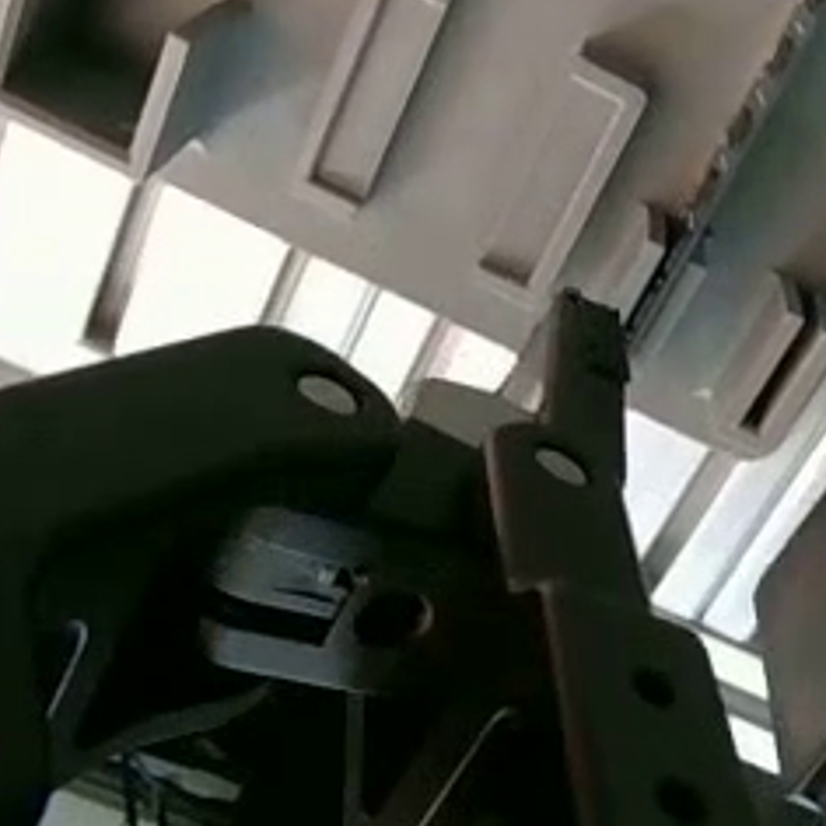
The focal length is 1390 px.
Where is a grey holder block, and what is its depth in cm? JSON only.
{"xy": [64, 75], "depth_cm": 30.3}
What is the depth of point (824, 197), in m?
0.326
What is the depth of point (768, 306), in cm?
33.3
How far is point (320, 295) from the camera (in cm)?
35.0
